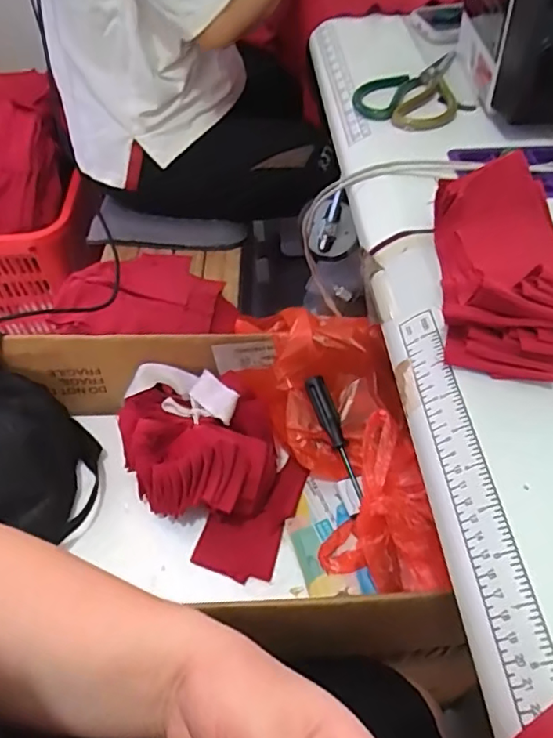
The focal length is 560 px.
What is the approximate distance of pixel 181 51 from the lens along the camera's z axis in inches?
30.40

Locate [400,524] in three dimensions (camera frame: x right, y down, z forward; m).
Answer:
(0.109, 0.137, 0.496)

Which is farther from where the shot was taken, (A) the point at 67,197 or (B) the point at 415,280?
(A) the point at 67,197

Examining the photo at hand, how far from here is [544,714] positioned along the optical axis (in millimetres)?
243

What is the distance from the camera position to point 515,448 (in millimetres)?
317

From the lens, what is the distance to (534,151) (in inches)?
20.14

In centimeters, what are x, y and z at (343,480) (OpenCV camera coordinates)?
(7.4, 12.3, 62.3)

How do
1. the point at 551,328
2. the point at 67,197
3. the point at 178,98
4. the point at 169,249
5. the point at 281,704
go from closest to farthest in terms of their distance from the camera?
the point at 281,704 → the point at 551,328 → the point at 178,98 → the point at 169,249 → the point at 67,197

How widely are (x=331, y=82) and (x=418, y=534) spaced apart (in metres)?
0.501

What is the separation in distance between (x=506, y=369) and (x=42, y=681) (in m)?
0.300

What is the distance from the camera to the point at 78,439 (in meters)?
0.669

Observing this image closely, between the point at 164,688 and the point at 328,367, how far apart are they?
435 millimetres

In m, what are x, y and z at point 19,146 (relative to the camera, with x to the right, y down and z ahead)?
(-0.497, -0.431, 1.094)

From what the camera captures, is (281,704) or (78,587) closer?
(281,704)

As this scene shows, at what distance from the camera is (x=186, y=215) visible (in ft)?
3.045

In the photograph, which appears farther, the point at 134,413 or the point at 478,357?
the point at 134,413

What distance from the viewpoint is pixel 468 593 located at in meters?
0.291

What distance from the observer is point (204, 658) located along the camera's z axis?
25.6 cm

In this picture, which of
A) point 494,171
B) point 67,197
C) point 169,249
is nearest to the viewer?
point 494,171

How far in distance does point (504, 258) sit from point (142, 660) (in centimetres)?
33.7

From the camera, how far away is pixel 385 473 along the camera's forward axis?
53.8 centimetres

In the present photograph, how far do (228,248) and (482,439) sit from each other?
2.185ft

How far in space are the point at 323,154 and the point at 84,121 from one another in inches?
14.45
